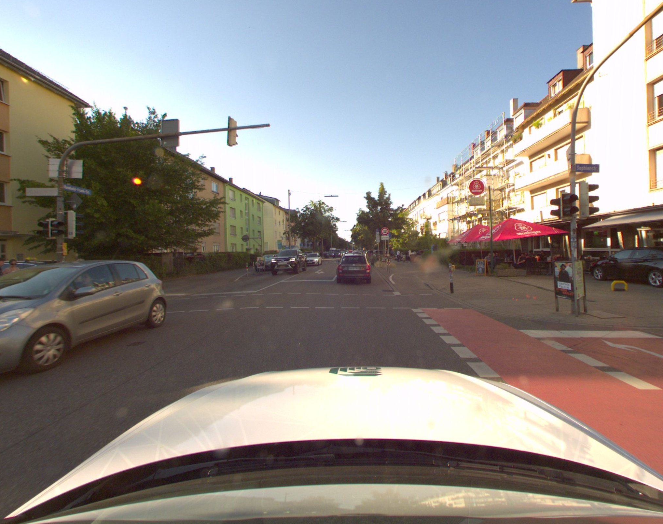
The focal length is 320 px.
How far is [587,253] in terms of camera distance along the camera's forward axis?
1889cm

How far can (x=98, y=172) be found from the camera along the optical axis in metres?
16.9

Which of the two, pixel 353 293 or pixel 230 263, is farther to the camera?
pixel 230 263

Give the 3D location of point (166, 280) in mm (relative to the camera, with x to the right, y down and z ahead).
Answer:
(-3742, 395, 7505)

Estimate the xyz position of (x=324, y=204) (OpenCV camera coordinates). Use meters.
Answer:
(-1.13, -10.17, 56.31)

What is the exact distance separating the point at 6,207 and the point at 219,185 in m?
27.9

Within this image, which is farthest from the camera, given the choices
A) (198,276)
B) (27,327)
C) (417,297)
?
(198,276)

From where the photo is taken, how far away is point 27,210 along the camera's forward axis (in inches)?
757

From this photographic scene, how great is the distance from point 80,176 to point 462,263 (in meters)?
20.8

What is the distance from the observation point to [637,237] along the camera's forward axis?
48.9 feet

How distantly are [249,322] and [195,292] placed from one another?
8477 mm

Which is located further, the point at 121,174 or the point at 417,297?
the point at 121,174

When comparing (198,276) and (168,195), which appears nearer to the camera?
(168,195)

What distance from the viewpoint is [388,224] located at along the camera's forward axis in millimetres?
28101

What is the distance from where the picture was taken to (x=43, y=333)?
4701mm

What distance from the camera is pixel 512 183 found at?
2518cm

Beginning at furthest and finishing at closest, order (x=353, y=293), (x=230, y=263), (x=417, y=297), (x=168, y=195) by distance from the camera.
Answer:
(x=230, y=263) > (x=168, y=195) > (x=353, y=293) > (x=417, y=297)

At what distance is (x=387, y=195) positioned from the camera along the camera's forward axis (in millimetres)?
27427

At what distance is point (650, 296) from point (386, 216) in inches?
778

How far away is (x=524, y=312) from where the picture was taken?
298 inches

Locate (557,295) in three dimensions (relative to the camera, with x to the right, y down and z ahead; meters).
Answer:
(5.62, 0.82, 7.53)

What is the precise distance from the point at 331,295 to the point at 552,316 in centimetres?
656

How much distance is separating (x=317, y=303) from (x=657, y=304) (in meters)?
8.98
